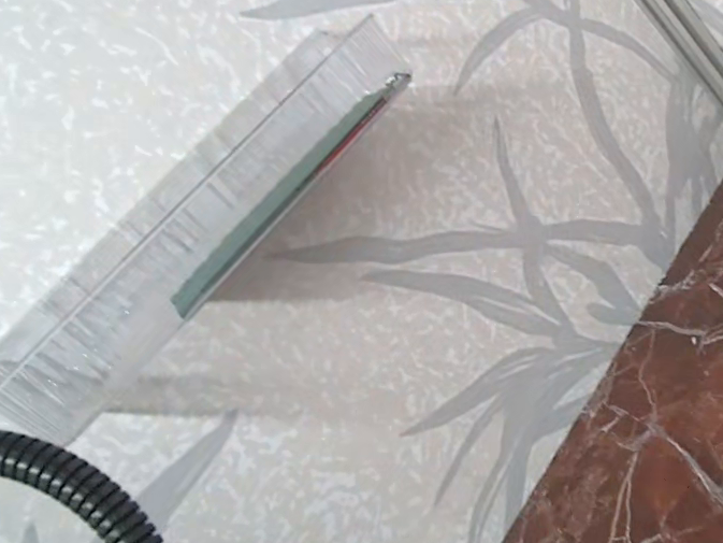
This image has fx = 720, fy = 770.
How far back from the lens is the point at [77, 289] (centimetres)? 62.0 centimetres
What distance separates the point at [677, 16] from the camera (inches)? 29.3 inches
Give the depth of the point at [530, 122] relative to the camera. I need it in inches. 28.8 inches
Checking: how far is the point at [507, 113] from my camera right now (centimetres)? 72.3 centimetres
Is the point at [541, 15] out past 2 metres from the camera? no
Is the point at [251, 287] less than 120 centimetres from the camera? yes
